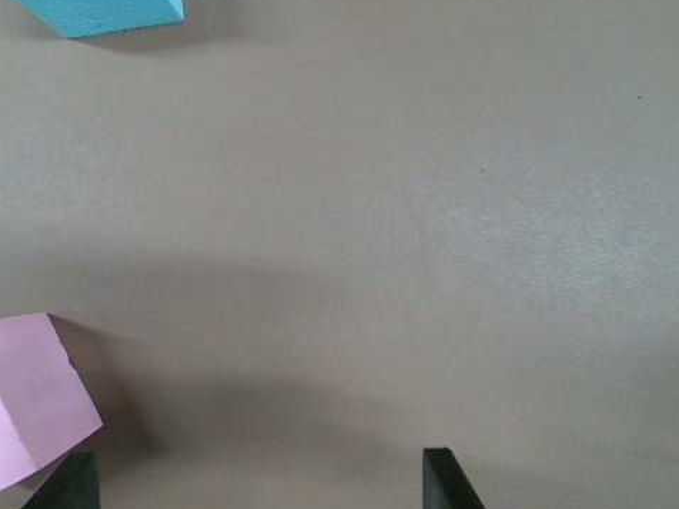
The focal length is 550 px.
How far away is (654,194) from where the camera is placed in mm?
254

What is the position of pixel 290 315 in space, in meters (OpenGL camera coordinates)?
(-0.023, -0.028, -0.255)

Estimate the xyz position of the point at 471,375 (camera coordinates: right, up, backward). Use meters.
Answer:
(0.059, -0.055, -0.254)

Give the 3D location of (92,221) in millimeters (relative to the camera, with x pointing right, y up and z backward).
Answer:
(-118, 16, -255)

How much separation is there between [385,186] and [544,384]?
0.374 feet

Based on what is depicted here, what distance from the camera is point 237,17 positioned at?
0.256 meters

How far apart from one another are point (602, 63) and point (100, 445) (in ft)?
0.956

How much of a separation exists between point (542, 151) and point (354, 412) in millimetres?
146

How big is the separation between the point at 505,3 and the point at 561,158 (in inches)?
2.95

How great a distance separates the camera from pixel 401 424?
0.254m

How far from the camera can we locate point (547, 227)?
0.834 feet

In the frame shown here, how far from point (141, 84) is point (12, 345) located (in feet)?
0.430

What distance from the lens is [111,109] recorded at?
0.839 feet

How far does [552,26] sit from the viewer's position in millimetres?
255

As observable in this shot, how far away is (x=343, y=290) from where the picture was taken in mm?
255

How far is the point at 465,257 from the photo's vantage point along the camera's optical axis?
0.254 meters

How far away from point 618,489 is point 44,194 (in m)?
0.298

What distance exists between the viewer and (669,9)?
0.834 ft
